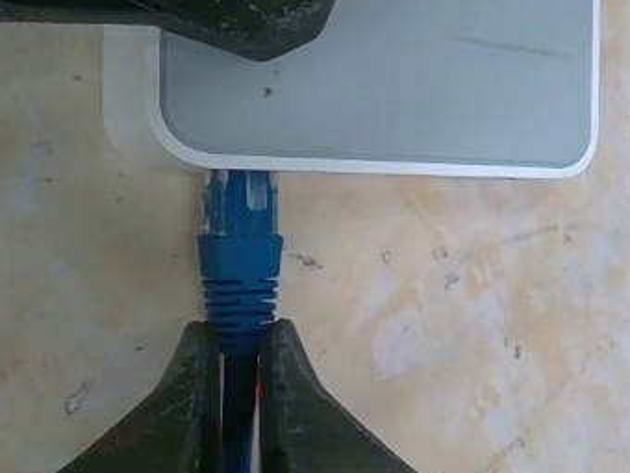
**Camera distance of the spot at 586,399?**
~8.3 in.

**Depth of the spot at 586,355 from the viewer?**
~8.3 in.

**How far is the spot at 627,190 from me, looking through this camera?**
~8.5 in.

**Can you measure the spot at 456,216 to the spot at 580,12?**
~2.0 in.

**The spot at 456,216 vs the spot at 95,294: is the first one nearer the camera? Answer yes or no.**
No.

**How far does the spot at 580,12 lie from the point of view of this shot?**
~6.6 in.

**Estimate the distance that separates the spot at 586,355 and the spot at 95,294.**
~5.1 in.

